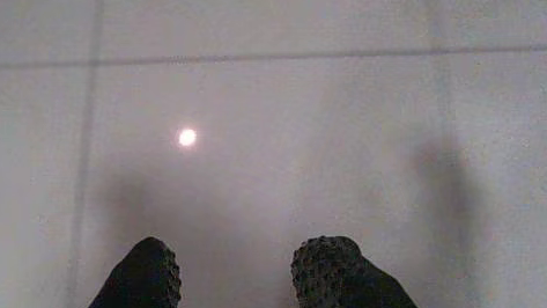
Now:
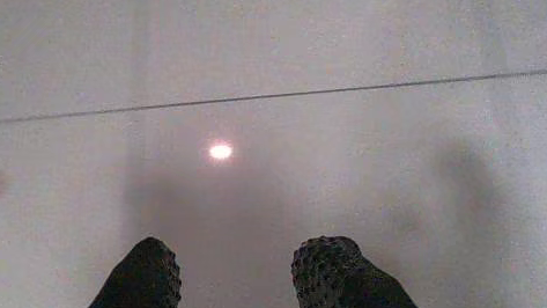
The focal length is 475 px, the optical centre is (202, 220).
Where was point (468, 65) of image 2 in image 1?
[428, 41]
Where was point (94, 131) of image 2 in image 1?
[58, 84]
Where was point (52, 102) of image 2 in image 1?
[17, 53]
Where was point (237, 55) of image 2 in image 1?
[206, 17]
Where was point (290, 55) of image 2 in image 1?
[258, 20]
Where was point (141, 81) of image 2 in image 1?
[108, 37]
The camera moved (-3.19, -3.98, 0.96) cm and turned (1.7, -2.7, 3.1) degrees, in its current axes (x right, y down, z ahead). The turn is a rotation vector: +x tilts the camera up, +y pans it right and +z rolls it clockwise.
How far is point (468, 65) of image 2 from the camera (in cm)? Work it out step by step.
In image 1: (428, 41)
Lens distortion: small
Without the rotation = (428, 41) rotated by (-1.7, 2.7, -3.1) degrees = (443, 40)
Parallax in x = 443 - 468 = -25 px
Pixels from centre = 443 - 202 = 241 px
Depth = (focal length * move right - pixels from centre * move ahead) / parallax = (475 * (-3.19) - 241 * 0.96) / (-25) = (-1515.25 - 231.36) / (-25) = -1746.61 / (-25) = 69.9 cm
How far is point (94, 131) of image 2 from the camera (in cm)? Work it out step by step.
In image 1: (58, 84)
Lens distortion: small
Without the rotation = (58, 84) rotated by (-1.7, 2.7, -3.1) degrees = (77, 108)
Parallax in y = 108 - 131 = -23 px
Pixels from centre = 108 - 220 = -112 px
Depth = (focal length * move down - pixels from centre * move ahead) / parallax = (475 * (-3.98) - (-112) * 0.96) / (-23) = (-1890.5 - (-107.52)) / (-23) = -1782.98 / (-23) = 77.5 cm
